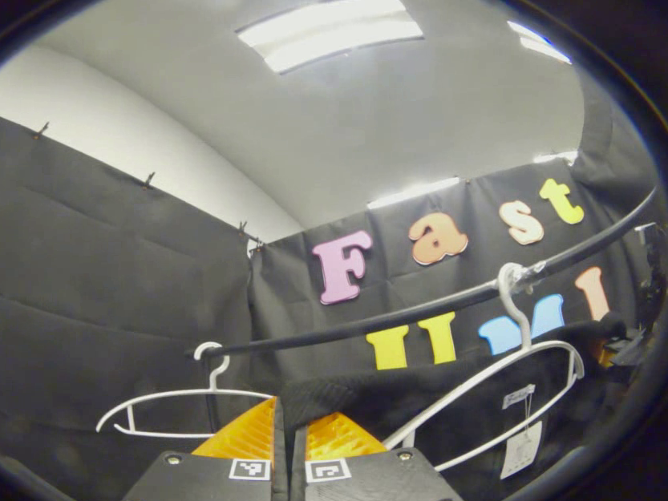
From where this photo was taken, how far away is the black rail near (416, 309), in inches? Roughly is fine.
10 inches
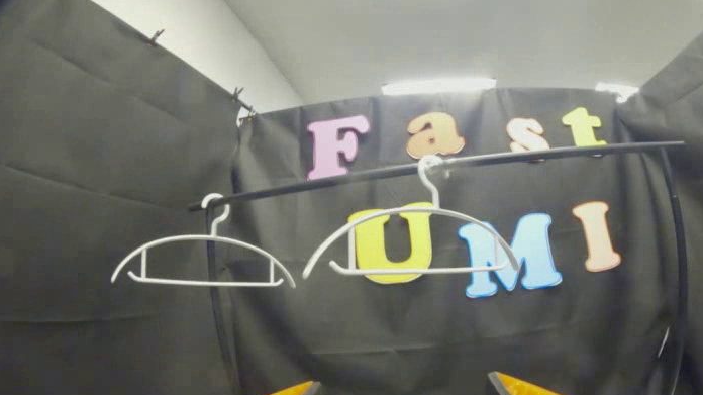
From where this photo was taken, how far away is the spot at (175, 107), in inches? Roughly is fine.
46 inches
